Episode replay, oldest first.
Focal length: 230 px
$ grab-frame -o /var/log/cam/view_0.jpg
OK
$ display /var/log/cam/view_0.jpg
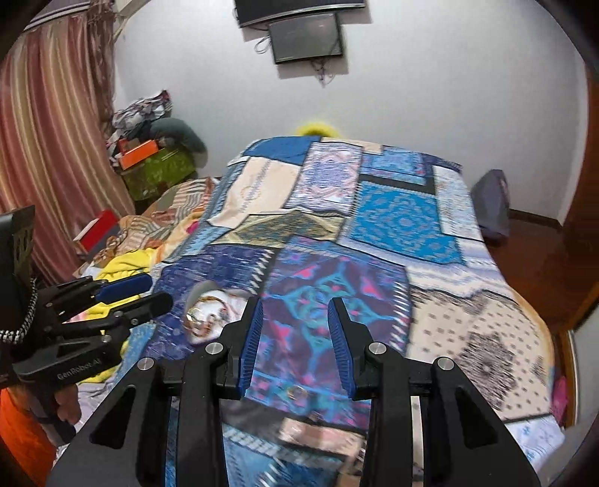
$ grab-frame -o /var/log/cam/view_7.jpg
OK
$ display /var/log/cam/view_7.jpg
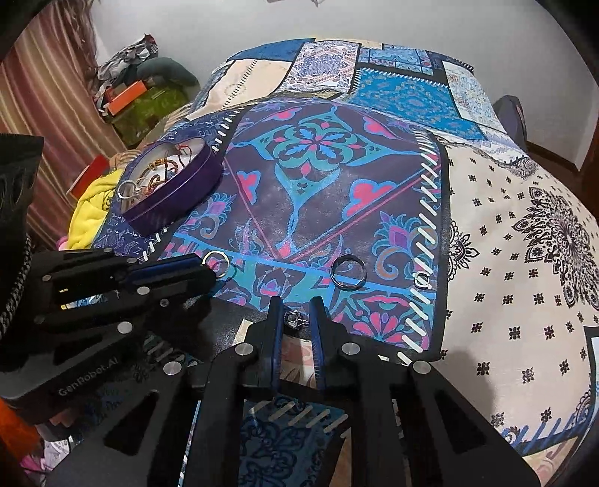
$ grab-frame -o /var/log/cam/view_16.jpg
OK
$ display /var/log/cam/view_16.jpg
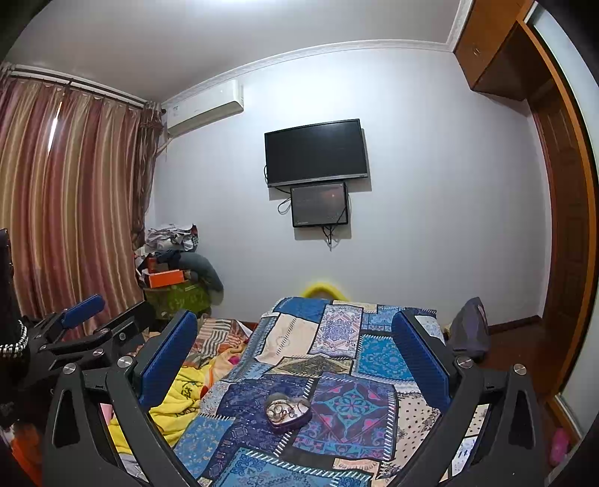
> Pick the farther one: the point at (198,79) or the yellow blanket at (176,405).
The point at (198,79), I'd say.
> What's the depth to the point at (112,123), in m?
I'd estimate 1.47 m.
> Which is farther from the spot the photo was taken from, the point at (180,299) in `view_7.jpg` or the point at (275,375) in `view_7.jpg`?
The point at (180,299) in `view_7.jpg` is further.
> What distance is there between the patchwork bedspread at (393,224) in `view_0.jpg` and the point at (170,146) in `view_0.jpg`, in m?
I get 1.58 m.
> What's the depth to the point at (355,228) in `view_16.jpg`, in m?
Estimated at 1.60 m.
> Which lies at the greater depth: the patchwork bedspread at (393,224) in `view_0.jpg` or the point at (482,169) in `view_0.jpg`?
The point at (482,169) in `view_0.jpg` is further away.
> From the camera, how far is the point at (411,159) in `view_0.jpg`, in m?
Maybe 0.61 m.
